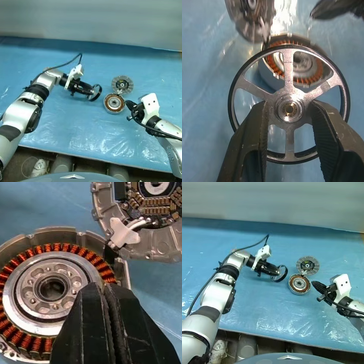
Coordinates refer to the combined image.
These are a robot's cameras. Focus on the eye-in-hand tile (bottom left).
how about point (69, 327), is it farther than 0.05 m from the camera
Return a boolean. true
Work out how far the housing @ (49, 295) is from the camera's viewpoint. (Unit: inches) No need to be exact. Somewhere near 6 in.
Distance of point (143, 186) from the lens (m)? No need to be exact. It's about 0.16 m away.
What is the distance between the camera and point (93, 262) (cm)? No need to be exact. Approximately 17 cm.
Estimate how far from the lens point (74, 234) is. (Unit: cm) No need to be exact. 18 cm or so.
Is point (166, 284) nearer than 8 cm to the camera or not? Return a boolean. false
